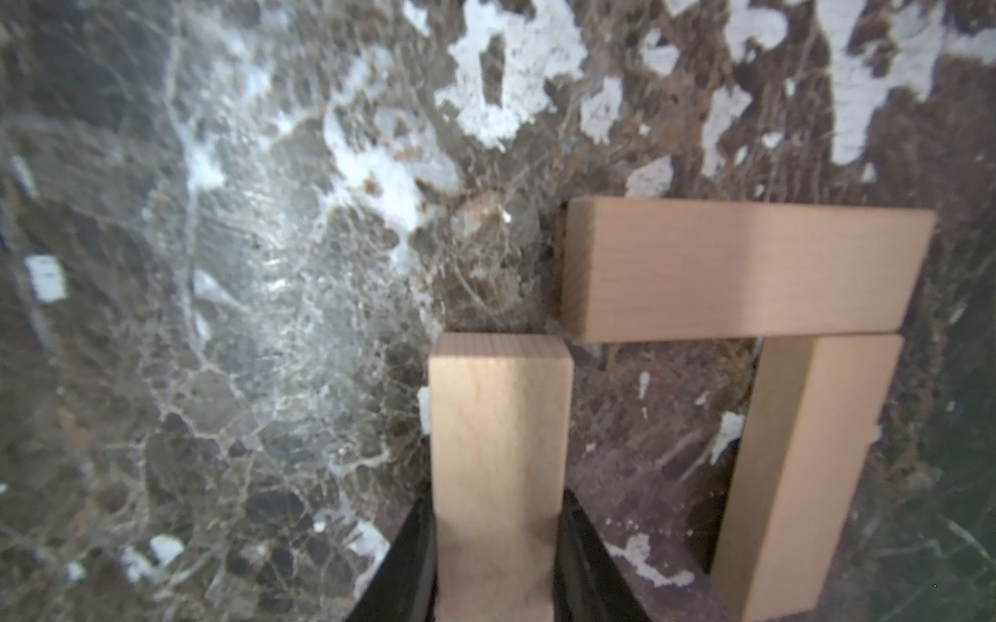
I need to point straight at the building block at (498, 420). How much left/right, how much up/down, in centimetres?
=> Right 0.0 cm and up 3.4 cm.
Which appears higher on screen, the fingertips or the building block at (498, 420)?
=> The building block at (498, 420).
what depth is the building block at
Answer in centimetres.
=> 7.6 cm.
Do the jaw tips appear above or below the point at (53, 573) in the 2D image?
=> Above.
